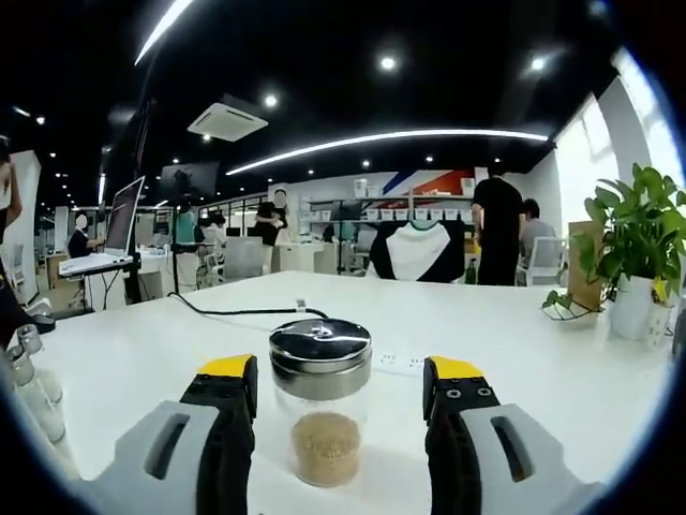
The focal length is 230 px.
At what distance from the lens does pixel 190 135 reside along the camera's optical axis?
2.950 meters

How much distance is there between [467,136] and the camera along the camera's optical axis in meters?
3.402

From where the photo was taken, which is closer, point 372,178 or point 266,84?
point 266,84

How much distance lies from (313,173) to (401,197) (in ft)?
7.523

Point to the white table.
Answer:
(536, 386)

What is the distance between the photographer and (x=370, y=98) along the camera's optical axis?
2664 millimetres

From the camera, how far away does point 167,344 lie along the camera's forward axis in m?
0.275

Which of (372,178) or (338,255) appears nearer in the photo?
(338,255)

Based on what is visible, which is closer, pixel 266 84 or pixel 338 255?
pixel 266 84

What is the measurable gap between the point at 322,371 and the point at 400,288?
69.3cm

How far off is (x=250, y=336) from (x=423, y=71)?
3.102 meters

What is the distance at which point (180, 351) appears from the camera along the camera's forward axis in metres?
0.267

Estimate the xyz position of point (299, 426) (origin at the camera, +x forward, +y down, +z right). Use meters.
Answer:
(0.101, 0.096, -0.023)

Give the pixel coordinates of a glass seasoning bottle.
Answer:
(319, 413)

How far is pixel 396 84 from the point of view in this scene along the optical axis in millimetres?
2278

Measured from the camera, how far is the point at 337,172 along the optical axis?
5311 mm

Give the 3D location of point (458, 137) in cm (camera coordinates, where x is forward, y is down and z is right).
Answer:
(352.2, -233.0, 229.8)

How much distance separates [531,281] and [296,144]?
14.648ft

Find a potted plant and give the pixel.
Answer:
[635, 252]

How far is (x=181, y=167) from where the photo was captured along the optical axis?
149.9 centimetres

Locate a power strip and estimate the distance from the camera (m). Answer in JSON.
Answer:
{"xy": [399, 363], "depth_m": 0.285}
